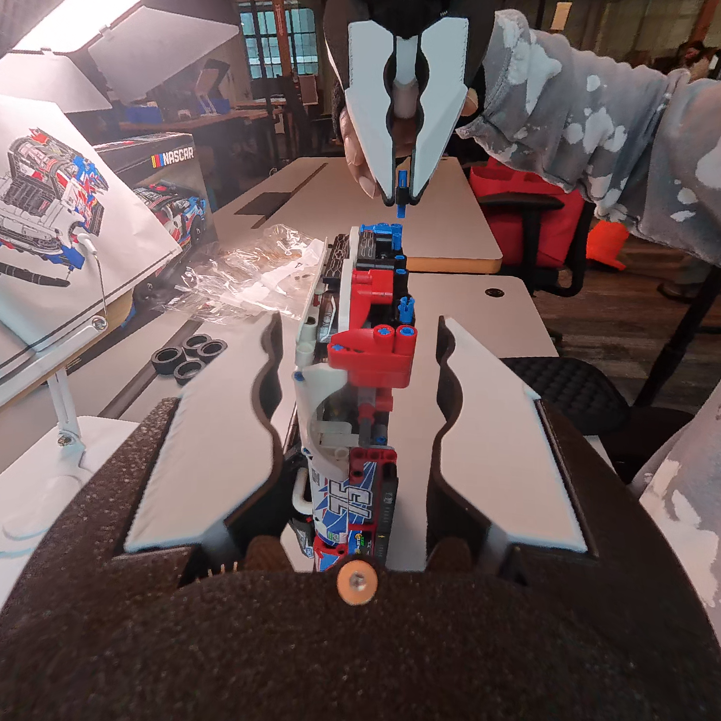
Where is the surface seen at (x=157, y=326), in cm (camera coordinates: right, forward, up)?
(-34.9, 62.1, 6.2)

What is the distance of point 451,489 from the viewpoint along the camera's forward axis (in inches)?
2.78

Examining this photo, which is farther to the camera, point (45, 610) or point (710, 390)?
point (710, 390)

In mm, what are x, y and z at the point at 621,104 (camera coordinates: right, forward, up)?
(208, 276, 205)

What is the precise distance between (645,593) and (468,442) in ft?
0.12

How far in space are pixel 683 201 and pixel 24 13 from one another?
0.58 m

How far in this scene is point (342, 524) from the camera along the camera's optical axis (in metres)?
0.21

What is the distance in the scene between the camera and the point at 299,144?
2903 mm

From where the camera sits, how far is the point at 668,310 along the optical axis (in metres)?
1.90

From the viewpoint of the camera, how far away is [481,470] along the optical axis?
0.240 feet

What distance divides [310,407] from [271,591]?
0.10 m

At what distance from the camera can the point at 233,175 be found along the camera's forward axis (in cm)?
377.0

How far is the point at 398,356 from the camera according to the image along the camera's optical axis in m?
0.12

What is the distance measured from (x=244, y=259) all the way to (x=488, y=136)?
1.573 ft

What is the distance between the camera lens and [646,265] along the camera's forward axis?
233.4cm

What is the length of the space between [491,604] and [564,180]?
38.4 cm

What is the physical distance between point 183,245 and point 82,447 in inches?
15.57

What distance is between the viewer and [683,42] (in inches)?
175.10

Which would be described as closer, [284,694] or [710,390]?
[284,694]

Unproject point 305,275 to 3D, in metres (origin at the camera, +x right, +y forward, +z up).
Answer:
(-0.101, 0.663, 0.161)
